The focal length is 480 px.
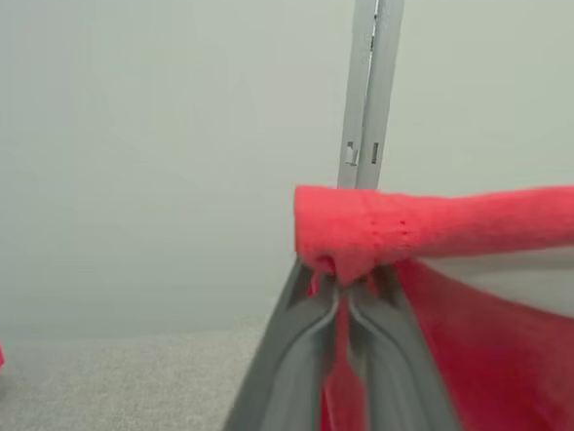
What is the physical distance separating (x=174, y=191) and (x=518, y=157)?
579 mm

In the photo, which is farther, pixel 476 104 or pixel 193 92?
pixel 476 104

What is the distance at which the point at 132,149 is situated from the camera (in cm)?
68.1

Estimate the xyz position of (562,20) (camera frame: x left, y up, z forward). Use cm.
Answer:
(-45.0, 31.9, 73.6)

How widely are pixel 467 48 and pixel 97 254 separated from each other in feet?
2.110

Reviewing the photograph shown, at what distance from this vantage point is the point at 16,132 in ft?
2.116

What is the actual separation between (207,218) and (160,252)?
86 millimetres

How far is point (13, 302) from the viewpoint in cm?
71.7

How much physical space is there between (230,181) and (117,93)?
19.4cm

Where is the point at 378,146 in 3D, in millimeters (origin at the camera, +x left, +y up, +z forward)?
(-146, 110, 752)

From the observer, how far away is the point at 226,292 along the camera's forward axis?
0.779 m

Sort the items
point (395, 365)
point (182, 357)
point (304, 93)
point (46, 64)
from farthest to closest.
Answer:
point (304, 93), point (46, 64), point (182, 357), point (395, 365)

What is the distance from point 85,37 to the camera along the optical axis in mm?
625

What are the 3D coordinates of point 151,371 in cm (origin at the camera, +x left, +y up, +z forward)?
(11.0, -12.7, 39.6)

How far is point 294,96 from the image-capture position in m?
0.701

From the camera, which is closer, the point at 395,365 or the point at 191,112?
the point at 395,365

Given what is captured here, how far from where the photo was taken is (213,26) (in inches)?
25.63

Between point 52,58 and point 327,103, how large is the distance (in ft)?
1.223

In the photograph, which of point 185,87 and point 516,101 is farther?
point 516,101

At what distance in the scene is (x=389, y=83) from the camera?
72.2 centimetres

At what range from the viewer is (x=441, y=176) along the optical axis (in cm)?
78.9

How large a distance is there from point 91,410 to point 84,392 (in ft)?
0.078

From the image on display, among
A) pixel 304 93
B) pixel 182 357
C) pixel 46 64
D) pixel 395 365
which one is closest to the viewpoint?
pixel 395 365
